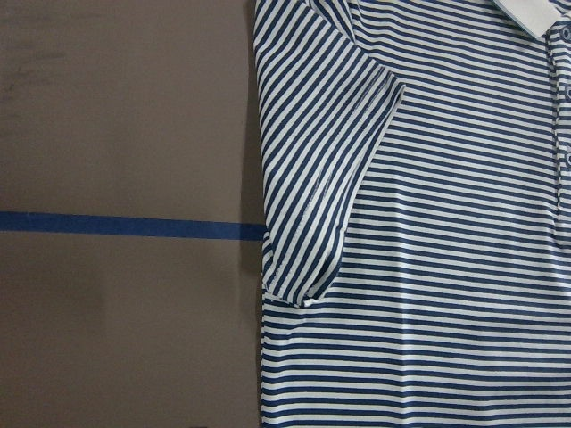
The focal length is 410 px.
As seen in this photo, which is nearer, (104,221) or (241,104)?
(104,221)

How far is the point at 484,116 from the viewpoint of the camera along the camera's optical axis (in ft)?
0.967

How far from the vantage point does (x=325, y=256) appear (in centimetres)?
22.8

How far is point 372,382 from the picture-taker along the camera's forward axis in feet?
0.816

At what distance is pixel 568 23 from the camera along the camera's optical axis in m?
0.319

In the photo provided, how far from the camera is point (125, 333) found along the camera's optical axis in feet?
0.731

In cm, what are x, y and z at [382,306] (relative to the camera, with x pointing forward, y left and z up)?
(25.7, -6.0, -5.6)

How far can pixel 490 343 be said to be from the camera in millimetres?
272

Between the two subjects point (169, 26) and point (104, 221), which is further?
point (169, 26)

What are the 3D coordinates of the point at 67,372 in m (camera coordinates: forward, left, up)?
(0.214, 0.113, -0.081)

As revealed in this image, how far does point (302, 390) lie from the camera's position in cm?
23.8

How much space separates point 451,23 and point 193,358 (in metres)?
0.286

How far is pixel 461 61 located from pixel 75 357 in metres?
0.309

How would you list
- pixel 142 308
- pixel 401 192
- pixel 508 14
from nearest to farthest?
1. pixel 142 308
2. pixel 401 192
3. pixel 508 14

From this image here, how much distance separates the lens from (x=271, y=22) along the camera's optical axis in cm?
26.0

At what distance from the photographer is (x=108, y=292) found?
223 millimetres

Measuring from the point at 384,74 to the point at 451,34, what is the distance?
0.236 ft

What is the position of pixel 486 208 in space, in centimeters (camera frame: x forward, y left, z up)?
(28.6, -13.8, 0.6)

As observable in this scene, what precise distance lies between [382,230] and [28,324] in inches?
8.09

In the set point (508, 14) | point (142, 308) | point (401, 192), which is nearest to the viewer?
point (142, 308)

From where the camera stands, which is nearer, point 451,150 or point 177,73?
point 177,73

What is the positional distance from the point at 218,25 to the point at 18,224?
162mm

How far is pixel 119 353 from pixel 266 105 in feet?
0.535
